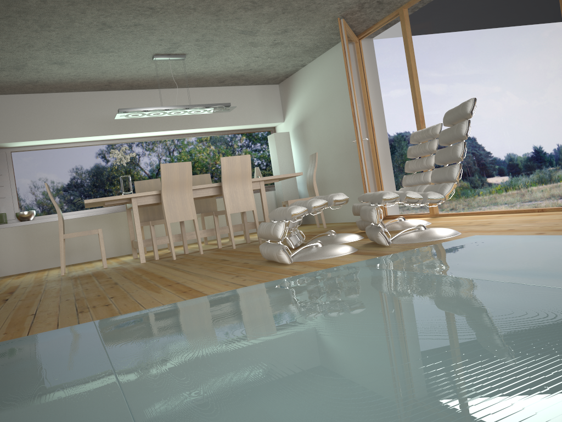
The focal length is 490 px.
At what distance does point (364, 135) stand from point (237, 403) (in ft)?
16.6

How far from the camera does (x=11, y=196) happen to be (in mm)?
6948

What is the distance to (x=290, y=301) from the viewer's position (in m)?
2.12

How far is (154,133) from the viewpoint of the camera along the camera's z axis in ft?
25.1

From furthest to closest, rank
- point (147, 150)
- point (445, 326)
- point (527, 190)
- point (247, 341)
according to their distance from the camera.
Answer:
point (147, 150), point (527, 190), point (247, 341), point (445, 326)

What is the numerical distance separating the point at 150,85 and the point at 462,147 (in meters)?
5.19

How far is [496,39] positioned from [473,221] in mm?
1709

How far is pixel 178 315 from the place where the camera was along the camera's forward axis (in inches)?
86.6

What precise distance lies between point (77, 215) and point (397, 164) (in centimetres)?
1512

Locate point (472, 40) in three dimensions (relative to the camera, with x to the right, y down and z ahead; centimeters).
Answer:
(189, -153, 479)

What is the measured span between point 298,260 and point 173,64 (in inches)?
159

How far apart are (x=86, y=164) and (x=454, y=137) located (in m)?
5.73

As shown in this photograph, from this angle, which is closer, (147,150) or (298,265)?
(298,265)

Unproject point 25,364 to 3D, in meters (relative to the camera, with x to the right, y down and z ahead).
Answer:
(-0.91, 0.60, 1.73)

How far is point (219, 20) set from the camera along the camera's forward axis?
520 centimetres

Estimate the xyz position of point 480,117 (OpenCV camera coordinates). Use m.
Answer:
(1.98, -0.78, 4.82)

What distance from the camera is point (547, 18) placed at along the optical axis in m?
4.07

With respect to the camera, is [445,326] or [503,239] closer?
[445,326]

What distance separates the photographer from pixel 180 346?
65.2 inches

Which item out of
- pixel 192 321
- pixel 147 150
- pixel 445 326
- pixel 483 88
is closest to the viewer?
pixel 445 326

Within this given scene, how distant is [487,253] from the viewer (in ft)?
8.58

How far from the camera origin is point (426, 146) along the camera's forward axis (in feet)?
15.9
